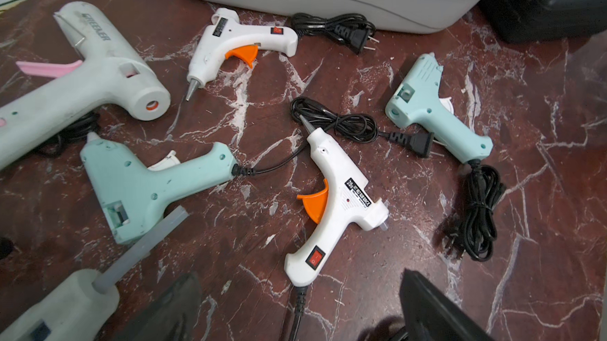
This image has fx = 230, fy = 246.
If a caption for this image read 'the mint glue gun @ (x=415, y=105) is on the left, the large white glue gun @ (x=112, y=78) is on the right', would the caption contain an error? Yes
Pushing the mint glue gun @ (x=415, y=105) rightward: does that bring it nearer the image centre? No
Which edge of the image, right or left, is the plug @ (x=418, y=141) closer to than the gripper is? Right
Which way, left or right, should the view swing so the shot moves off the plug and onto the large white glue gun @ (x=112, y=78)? Left
